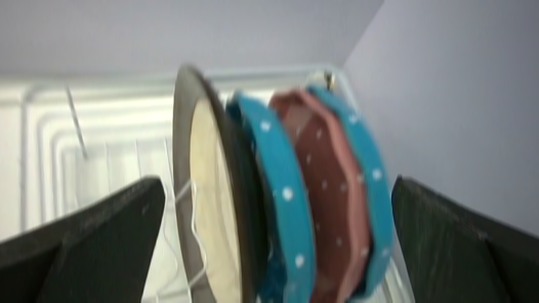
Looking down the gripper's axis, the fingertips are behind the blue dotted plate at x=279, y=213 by 43 mm.
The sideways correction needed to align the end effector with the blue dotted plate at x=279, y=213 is 2 mm right.
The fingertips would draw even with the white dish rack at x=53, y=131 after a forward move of 202 mm.
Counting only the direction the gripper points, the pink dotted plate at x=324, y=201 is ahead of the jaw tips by 68 mm.
